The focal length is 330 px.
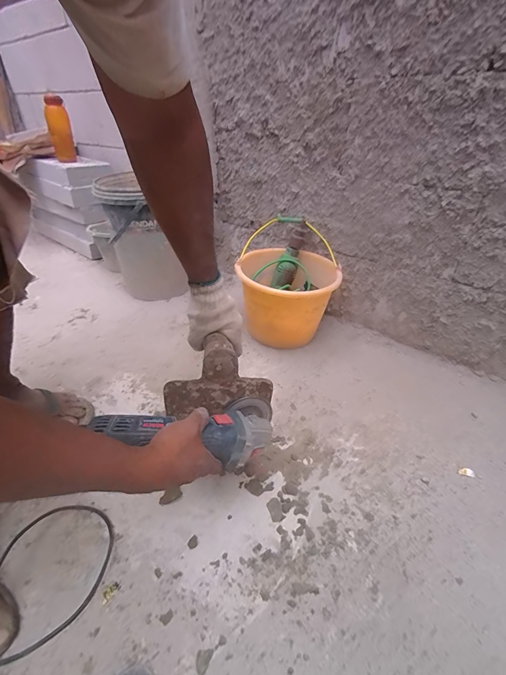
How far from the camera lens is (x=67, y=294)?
1240mm

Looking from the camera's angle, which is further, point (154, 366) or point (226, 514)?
point (154, 366)

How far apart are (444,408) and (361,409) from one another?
0.618ft

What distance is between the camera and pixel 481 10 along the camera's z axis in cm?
56.3

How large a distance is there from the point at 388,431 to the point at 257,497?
1.019ft

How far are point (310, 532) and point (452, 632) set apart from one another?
213 mm

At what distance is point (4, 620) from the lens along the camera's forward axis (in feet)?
1.45

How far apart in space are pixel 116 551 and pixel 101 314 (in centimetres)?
76.5

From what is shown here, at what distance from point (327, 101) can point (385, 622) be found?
3.332 feet

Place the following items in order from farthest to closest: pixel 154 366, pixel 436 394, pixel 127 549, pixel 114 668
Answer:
1. pixel 154 366
2. pixel 436 394
3. pixel 127 549
4. pixel 114 668

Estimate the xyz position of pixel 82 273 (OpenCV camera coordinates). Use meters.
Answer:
(-0.705, -0.264, 1.361)

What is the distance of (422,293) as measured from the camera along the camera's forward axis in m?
0.83

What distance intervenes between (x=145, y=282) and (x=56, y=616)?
2.937ft

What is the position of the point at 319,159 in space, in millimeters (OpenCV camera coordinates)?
(172, -463, 859)

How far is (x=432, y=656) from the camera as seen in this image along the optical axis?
16.61 inches

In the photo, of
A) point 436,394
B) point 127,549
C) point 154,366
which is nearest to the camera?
point 127,549

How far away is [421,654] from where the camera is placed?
0.42m

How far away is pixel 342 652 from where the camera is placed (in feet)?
1.41

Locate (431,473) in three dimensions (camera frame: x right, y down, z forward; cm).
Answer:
(33.3, 25.3, 61.6)

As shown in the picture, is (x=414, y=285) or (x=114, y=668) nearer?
(x=114, y=668)

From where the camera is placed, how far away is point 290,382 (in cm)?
82.0

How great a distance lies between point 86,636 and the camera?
1.475 feet

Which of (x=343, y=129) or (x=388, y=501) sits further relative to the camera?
(x=343, y=129)
